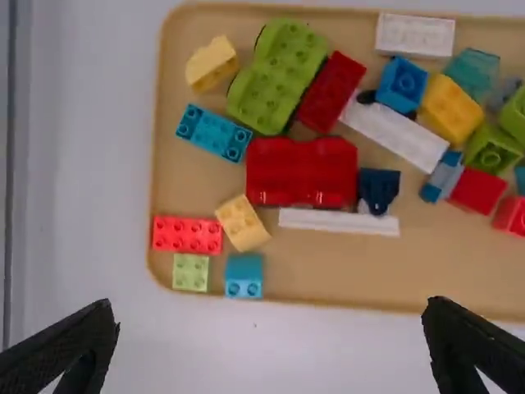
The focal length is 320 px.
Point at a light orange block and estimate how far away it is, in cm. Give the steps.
Location: (242, 222)
Endpoints: (227, 201), (255, 247)
Span in pixels = √((255 - 227)² + (247 - 201)²) = 54 px
Physical span ≈ 5.0 cm
Depth = focal length · physical span / span in pixels = 320 · 5.0 / 54 = 29.6 cm
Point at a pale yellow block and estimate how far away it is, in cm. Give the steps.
Location: (211, 63)
Endpoints: (187, 82), (234, 49)
Span in pixels = √((234 - 187)² + (82 - 49)²) = 57 px
Physical span ≈ 4.8 cm
Depth = focal length · physical span / span in pixels = 320 · 4.8 / 57 = 26.9 cm
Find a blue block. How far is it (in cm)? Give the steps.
Location: (402, 84)
Endpoints: (381, 75), (422, 96)
Span in pixels = √((422 - 381)² + (96 - 75)²) = 46 px
Physical span ≈ 3.8 cm
Depth = focal length · physical span / span in pixels = 320 · 3.8 / 46 = 26.4 cm
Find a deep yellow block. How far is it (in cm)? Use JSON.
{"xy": [451, 108], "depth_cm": 27.0}
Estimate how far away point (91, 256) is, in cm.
31.6
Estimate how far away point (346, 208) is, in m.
0.278
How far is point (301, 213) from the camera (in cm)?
26.2
